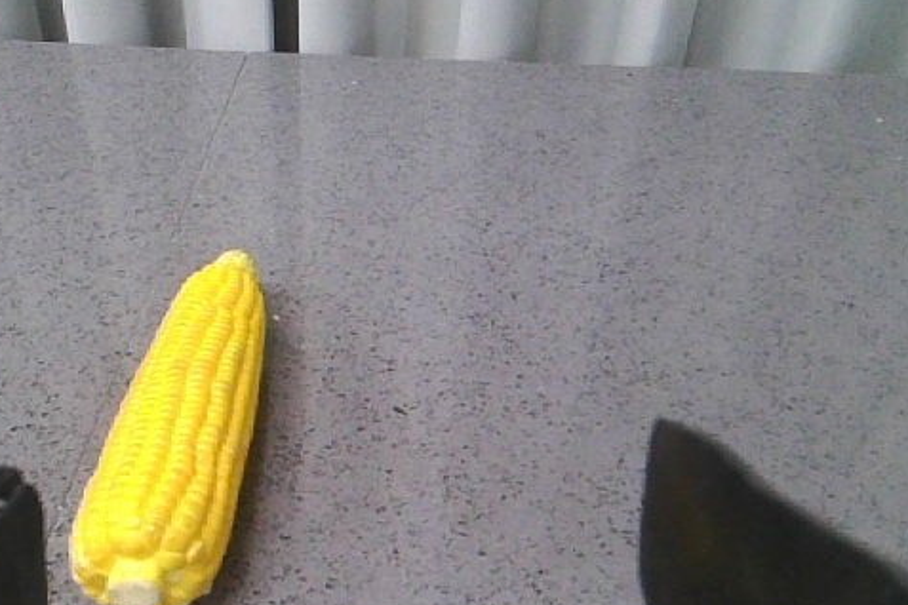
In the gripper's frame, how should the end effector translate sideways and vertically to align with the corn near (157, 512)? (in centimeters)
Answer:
5.7 cm left / 10.0 cm down
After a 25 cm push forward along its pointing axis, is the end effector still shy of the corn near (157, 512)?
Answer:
No
